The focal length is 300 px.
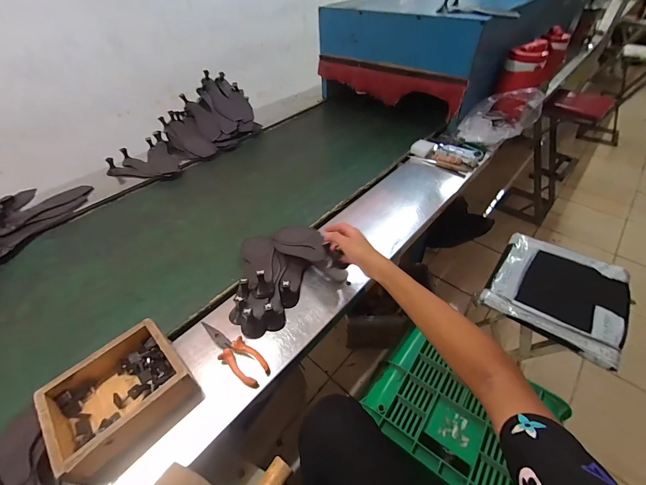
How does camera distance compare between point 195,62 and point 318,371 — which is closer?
point 318,371

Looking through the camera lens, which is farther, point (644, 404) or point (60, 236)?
point (644, 404)

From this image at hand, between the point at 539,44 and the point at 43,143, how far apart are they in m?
2.213

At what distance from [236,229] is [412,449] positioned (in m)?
0.657

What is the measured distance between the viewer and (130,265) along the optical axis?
2.250 ft

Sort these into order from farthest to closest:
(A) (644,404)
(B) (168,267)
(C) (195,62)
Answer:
(C) (195,62), (A) (644,404), (B) (168,267)

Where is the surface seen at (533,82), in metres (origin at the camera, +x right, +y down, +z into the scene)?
(0.772, -0.585, 1.091)

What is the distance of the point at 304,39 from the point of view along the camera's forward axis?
2066 millimetres

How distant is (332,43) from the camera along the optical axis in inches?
48.57

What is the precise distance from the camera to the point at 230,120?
1.115 meters

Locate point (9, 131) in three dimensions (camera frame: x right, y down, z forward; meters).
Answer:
(-1.451, -0.515, 1.380)

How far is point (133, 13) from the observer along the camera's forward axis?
57.80 inches

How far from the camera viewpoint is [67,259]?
26.90 inches

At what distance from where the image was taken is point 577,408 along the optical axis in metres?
1.207

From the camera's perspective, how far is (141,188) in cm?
92.7

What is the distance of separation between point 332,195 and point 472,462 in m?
0.701

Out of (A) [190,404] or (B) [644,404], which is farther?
(B) [644,404]

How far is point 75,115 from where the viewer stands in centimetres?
150.1

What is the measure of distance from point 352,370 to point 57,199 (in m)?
1.195

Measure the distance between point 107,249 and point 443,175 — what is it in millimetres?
958

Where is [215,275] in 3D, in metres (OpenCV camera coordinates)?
(-0.252, 0.079, 0.700)

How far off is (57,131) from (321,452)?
1874 mm

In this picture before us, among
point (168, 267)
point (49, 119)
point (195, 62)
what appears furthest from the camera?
point (195, 62)
